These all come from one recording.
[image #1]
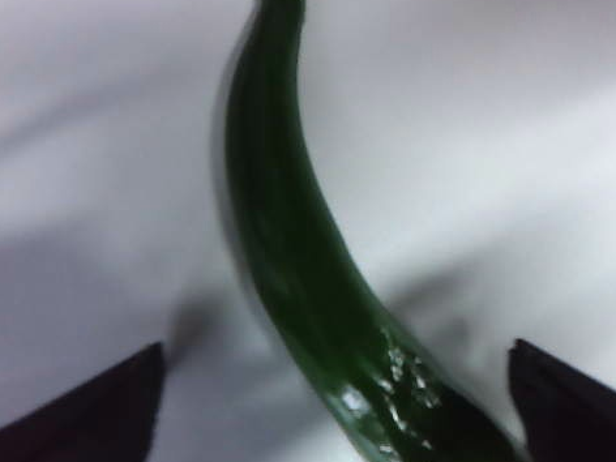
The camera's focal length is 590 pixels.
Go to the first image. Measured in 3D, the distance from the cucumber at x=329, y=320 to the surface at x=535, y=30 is 0.099 meters.
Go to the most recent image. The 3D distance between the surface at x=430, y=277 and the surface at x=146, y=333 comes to 0.071 meters.
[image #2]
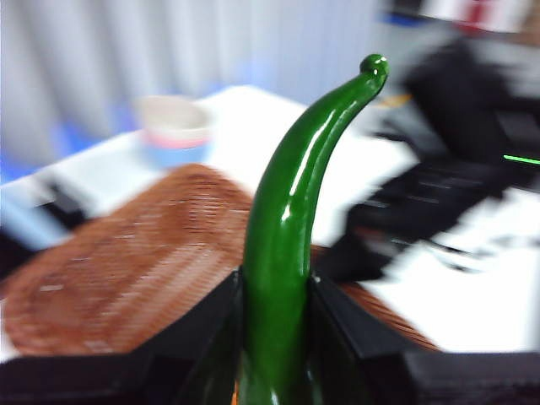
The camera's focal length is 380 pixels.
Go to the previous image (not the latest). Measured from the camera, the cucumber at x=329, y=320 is 0.120 meters away.
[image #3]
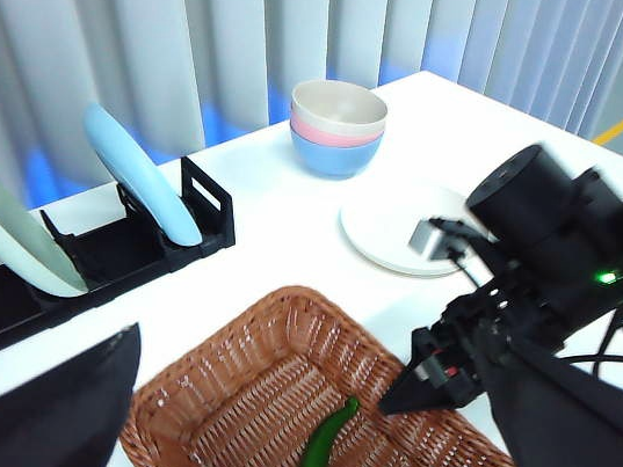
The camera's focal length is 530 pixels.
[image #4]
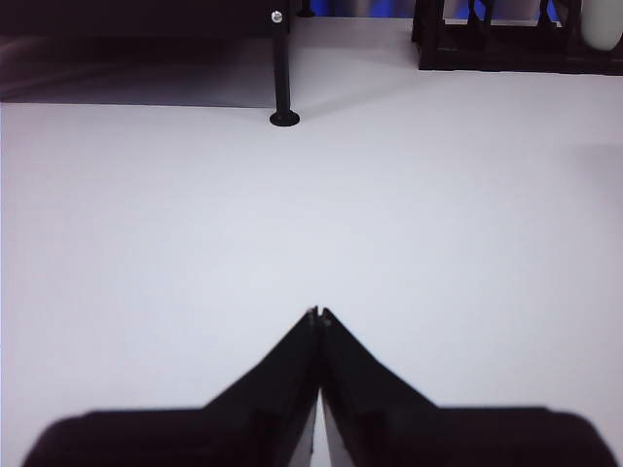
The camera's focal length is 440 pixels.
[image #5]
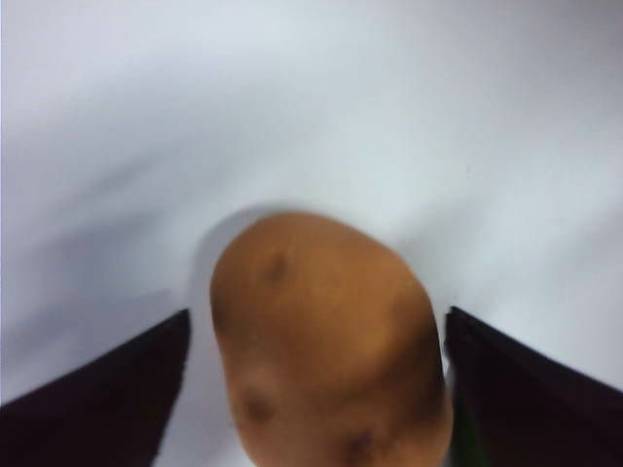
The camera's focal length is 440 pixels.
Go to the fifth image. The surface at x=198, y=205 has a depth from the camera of 0.156 meters.
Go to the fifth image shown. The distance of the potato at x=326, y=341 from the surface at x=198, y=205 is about 0.073 meters.
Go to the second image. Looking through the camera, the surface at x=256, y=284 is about 0.112 meters away.
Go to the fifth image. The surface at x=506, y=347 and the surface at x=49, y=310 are 0.143 meters apart.
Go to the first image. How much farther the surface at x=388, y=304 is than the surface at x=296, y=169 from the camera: 0.020 meters.
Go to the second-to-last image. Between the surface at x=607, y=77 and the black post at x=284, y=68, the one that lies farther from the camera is the surface at x=607, y=77.
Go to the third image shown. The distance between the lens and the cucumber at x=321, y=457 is 0.450 meters.
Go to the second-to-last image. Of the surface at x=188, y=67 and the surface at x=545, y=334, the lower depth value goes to the surface at x=545, y=334.
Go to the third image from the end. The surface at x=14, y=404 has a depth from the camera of 0.077 meters.
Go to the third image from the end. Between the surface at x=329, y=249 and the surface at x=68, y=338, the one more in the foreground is the surface at x=68, y=338.
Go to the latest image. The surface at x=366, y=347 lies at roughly 0.113 meters from the camera.
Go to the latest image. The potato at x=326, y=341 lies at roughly 0.113 meters from the camera.
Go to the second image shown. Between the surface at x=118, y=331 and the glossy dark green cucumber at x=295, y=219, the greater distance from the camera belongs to the surface at x=118, y=331.
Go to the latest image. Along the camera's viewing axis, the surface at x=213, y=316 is 0.129 meters out.
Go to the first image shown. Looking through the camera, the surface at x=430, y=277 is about 0.151 meters away.
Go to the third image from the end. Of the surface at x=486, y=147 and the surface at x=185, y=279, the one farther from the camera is the surface at x=486, y=147.
